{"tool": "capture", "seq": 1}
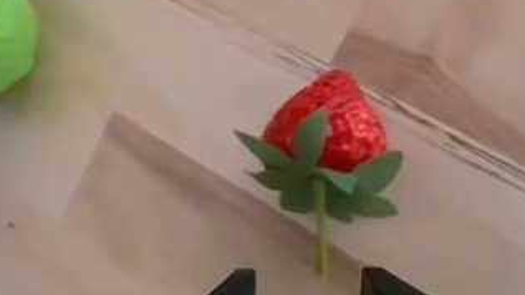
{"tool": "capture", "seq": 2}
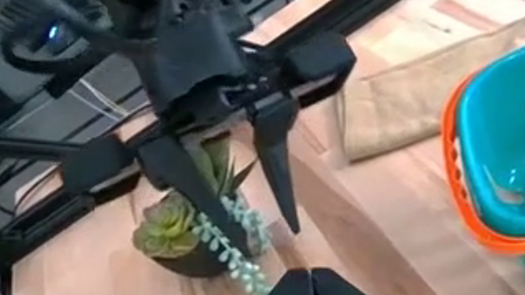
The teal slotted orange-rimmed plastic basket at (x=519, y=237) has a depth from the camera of 12 inches.
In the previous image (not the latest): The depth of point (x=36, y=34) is 7 inches.
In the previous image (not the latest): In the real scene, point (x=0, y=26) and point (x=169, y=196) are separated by 3 inches, point to point.
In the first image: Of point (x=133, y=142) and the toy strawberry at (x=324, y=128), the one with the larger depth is point (x=133, y=142).
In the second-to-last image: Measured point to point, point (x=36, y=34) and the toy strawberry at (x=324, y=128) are 4 inches apart.
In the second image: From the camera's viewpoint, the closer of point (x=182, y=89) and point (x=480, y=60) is point (x=182, y=89).
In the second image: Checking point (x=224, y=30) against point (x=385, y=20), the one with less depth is point (x=224, y=30).
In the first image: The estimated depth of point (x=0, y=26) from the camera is 6 inches.
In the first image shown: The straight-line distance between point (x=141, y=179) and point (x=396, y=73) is 3 inches.
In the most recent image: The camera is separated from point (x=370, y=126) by 22 inches.
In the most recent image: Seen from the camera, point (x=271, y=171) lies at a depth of 13 inches.
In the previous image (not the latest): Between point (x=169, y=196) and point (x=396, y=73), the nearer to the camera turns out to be point (x=396, y=73).
